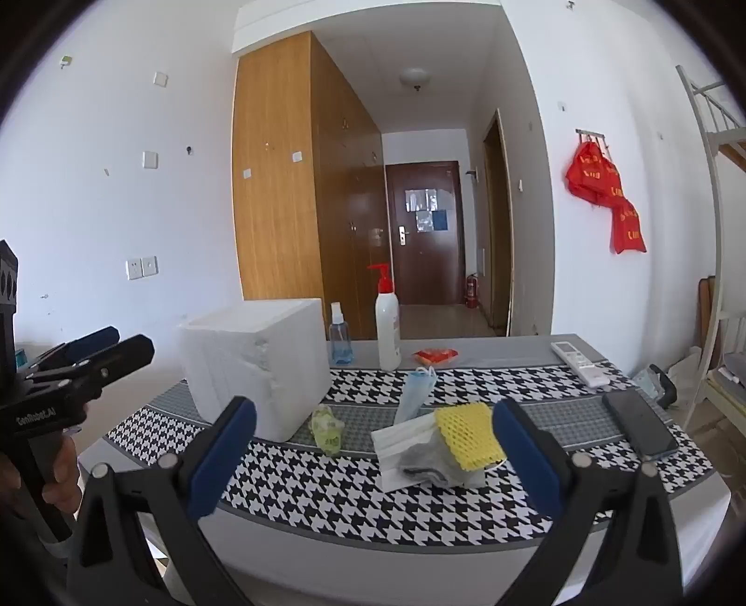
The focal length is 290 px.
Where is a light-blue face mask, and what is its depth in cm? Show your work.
Pixel: (415, 392)
Opposite edges: (403, 422), (425, 367)
Size in pixels = sqrt((425 - 403)^2 + (422 - 367)^2) = 59 px
True size ≈ 7.4 cm
Depth = focal length * true size / size in pixels = 290 * 7.4 / 59 = 36.4 cm
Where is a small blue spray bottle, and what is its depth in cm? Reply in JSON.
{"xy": [341, 336], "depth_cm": 57.0}
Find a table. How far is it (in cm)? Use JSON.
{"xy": [466, 518], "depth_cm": 21.0}
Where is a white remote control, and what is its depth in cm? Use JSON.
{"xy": [578, 361], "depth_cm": 42.7}
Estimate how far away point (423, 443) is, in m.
0.306
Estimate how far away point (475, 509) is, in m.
0.218
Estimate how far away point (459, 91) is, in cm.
217.6
